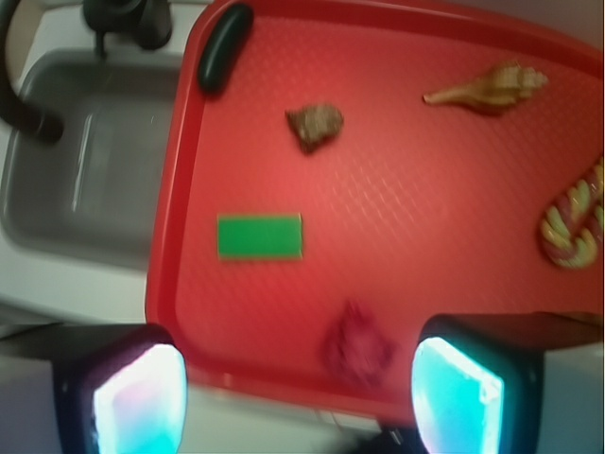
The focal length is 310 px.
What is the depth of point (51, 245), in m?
0.264
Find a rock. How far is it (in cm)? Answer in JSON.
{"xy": [316, 125], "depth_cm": 21.9}
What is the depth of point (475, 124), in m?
0.231
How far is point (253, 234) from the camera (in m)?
0.236
